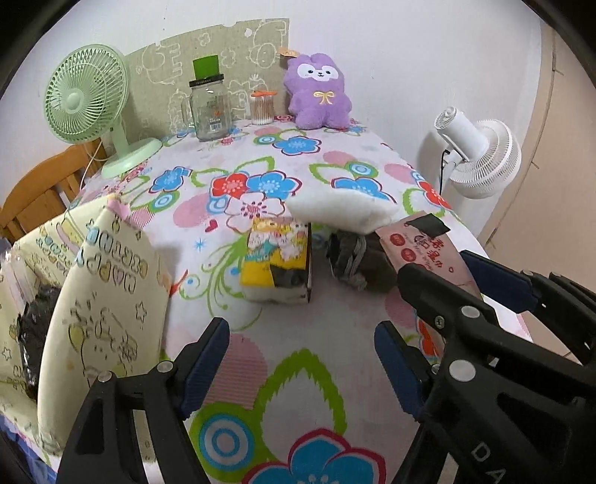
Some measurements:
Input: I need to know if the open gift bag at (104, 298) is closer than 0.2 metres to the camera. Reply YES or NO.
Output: YES.
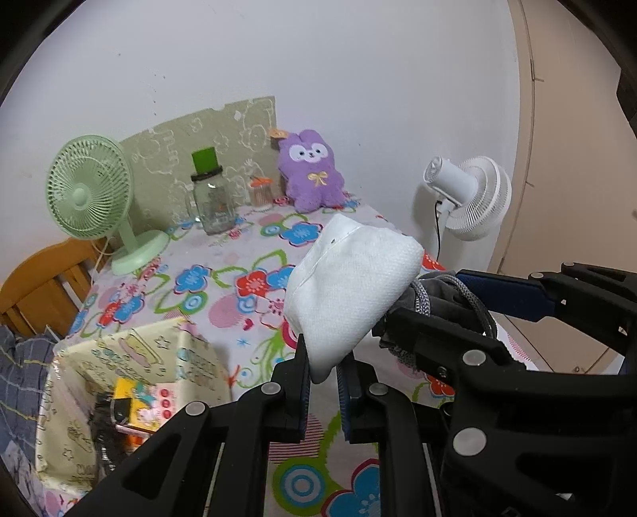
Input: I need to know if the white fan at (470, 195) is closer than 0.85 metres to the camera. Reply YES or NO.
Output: YES.
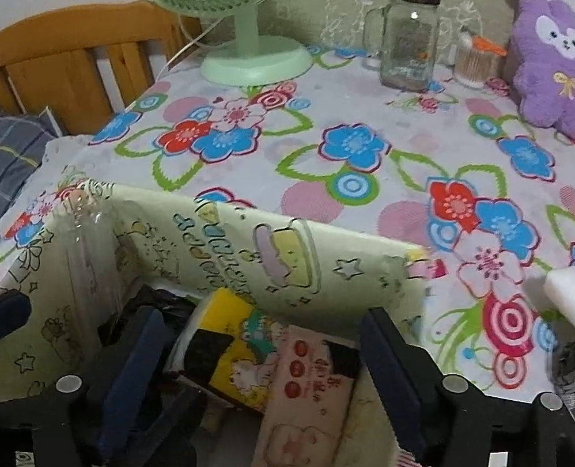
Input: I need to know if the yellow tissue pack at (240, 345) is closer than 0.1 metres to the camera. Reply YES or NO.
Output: NO.
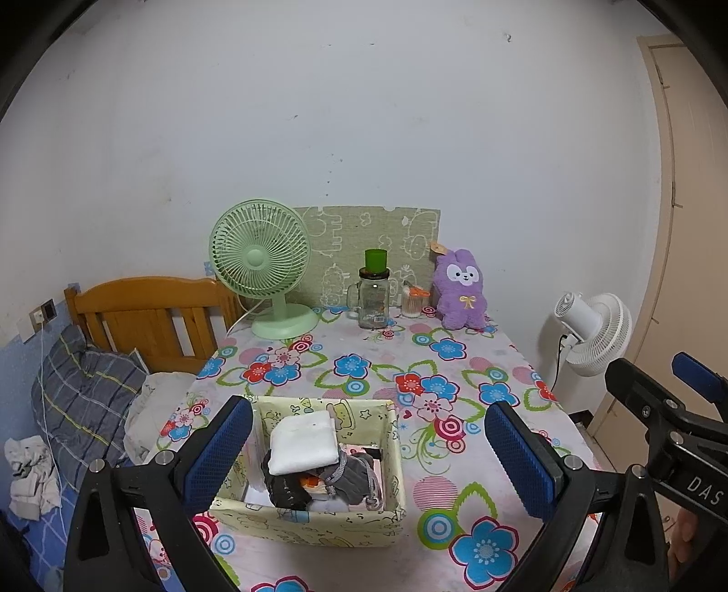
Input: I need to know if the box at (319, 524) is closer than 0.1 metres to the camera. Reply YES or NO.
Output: NO.
